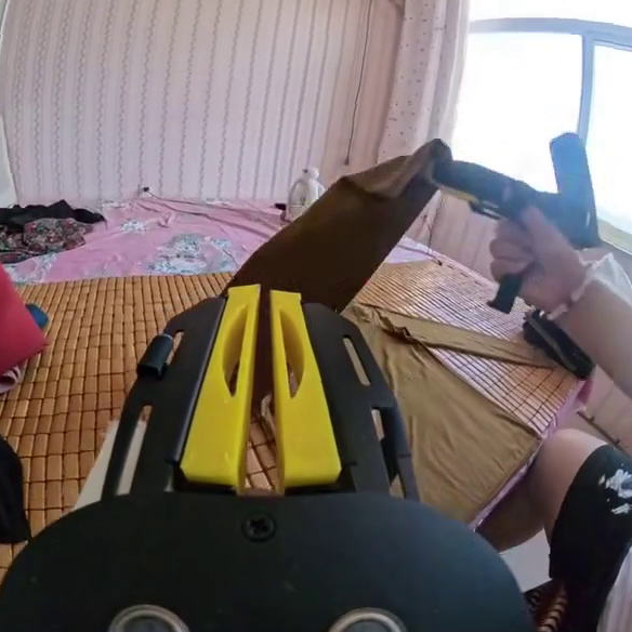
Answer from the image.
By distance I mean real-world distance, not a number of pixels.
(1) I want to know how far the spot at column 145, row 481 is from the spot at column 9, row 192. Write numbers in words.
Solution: one hundred eighty-four centimetres
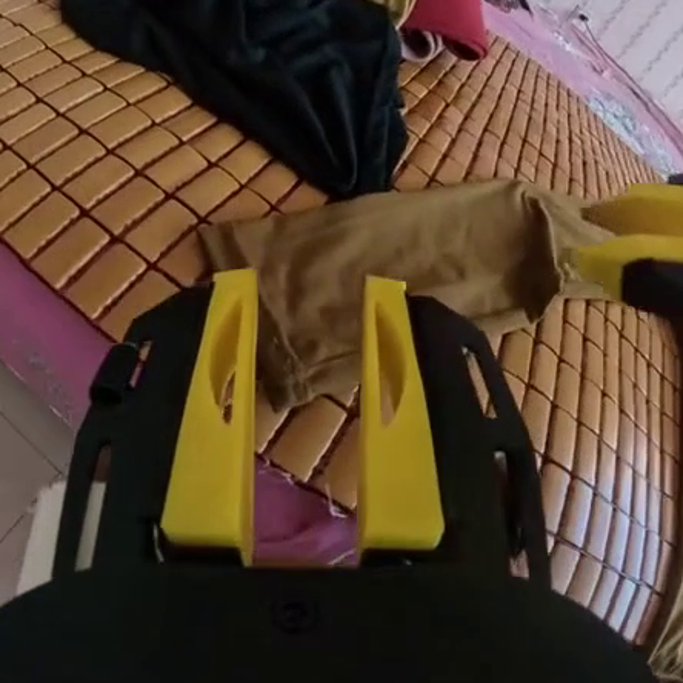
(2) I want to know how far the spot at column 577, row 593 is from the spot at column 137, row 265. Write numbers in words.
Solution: thirty-one centimetres
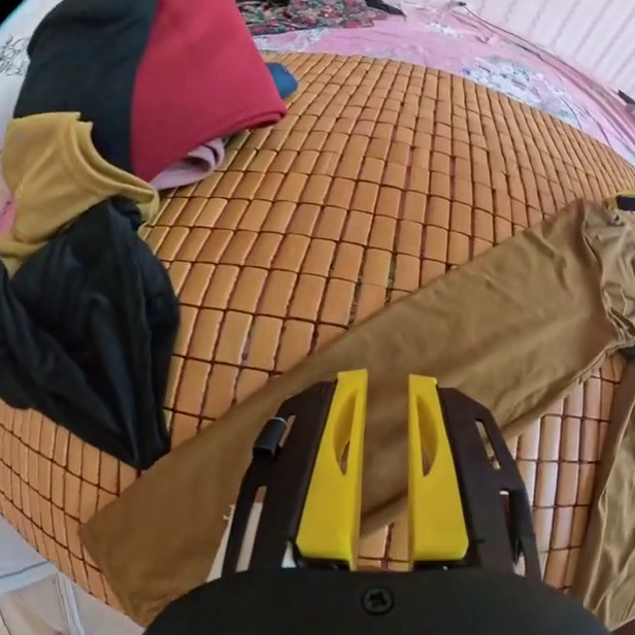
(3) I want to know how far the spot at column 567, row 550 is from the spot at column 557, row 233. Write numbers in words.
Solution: thirty centimetres
